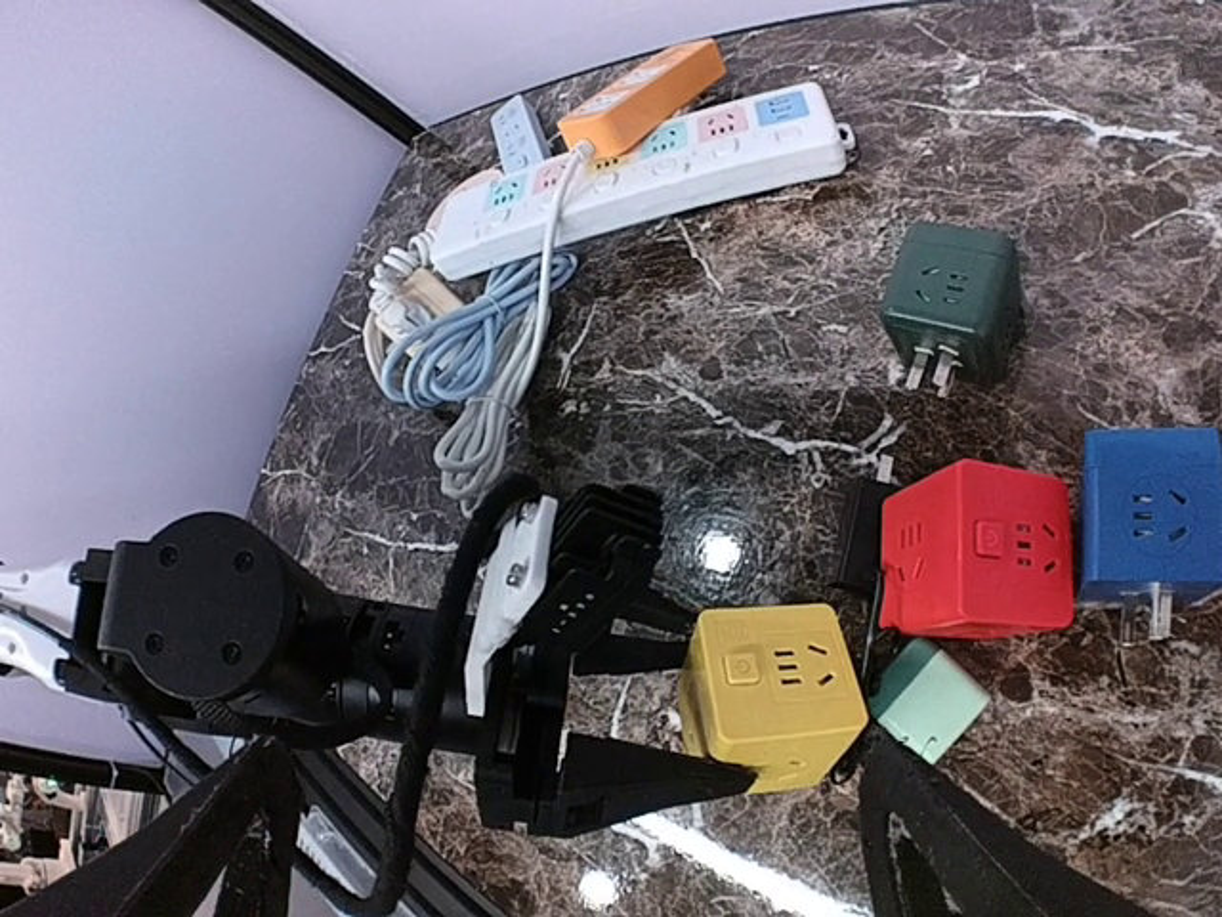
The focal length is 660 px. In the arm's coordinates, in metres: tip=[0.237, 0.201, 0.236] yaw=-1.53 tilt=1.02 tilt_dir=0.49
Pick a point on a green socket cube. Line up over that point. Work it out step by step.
Green socket cube: at (927, 702)
Where the gripper would land: (887, 740)
Offset right in the picture ≈ 0.024 m
Offset up in the picture ≈ 0.015 m
Picture right, in the arm's axes = (cos(yaw), sin(yaw)) = (cos(-1.53), sin(-1.53)) = (0.041, -0.999)
Picture up, in the arm's axes = (-sin(yaw), cos(yaw)) = (0.999, 0.041)
Move = offset right · picture right + offset up · picture up = 0.024 · (0.041, -0.999) + 0.015 · (0.999, 0.041) = (0.016, -0.023) m
Target = tip + move = (0.237, 0.201) + (0.016, -0.023) = (0.253, 0.178) m
Distance to move = √(0.016² + (-0.023)²) = 0.028 m
Lined up before moving (within 0.02 m)? 0.028 ≥ 0.02, so no
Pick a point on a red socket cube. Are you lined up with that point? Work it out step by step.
Red socket cube: at (978, 545)
Where the gripper would land: (887, 740)
Offset right in the picture ≈ 0.057 m
Offset up in the picture ≈ 0.064 m
Picture right, in the arm's axes = (cos(yaw), sin(yaw)) = (cos(-1.53), sin(-1.53)) = (0.041, -0.999)
Picture up, in the arm's axes = (-sin(yaw), cos(yaw)) = (0.999, 0.041)
Move = offset right · picture right + offset up · picture up = 0.057 · (0.041, -0.999) + 0.064 · (0.999, 0.041) = (0.066, -0.054) m
Target = tip + move = (0.237, 0.201) + (0.066, -0.054) = (0.303, 0.147) m
Distance to move = √(0.066² + (-0.054)²) = 0.085 m
Lined up (within 0.02 m)? 0.085 ≥ 0.02, so no
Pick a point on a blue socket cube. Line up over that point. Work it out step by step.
Blue socket cube: at (1152, 488)
Where the gripper would land: (887, 740)
Offset right in the picture ≈ 0.129 m
Offset up in the picture ≈ 0.073 m
Picture right, in the arm's axes = (cos(yaw), sin(yaw)) = (cos(-1.53), sin(-1.53)) = (0.041, -0.999)
Picture up, in the arm's axes = (-sin(yaw), cos(yaw)) = (0.999, 0.041)
Move = offset right · picture right + offset up · picture up = 0.129 · (0.041, -0.999) + 0.073 · (0.999, 0.041) = (0.078, -0.126) m
Target = tip + move = (0.237, 0.201) + (0.078, -0.126) = (0.315, 0.075) m
Distance to move = √(0.078² + (-0.126)²) = 0.148 m
Lined up before moving (within 0.02 m)? 0.148 ≥ 0.02, so no
